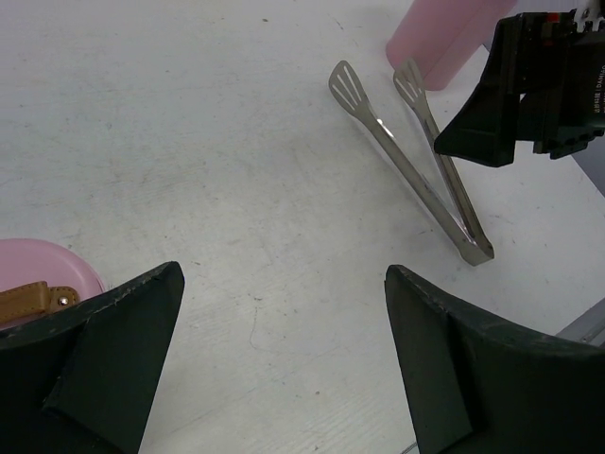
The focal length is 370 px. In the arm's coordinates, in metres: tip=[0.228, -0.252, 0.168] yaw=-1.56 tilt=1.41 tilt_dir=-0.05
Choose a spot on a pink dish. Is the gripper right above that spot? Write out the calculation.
Pink dish: at (42, 270)
Where the gripper would land: (216, 349)
Error right in the picture: about -0.124 m
Error up in the picture: about 0.037 m
Picture right, in the arm's axes = (cos(yaw), sin(yaw)) = (cos(-1.56), sin(-1.56)) = (0.011, -1.000)
Picture up, in the arm's axes = (-sin(yaw), cos(yaw)) = (1.000, 0.011)
Move = error right * picture right + error up * picture up = -0.124 * (0.011, -1.000) + 0.037 * (1.000, 0.011) = (0.036, 0.124) m
Target = tip + move = (0.228, -0.252) + (0.036, 0.124) = (0.264, -0.128) m
Length of the move = sqrt(0.036^2 + 0.124^2) = 0.129 m
Lined up (within 0.02 m)? 0.129 >= 0.02, so no
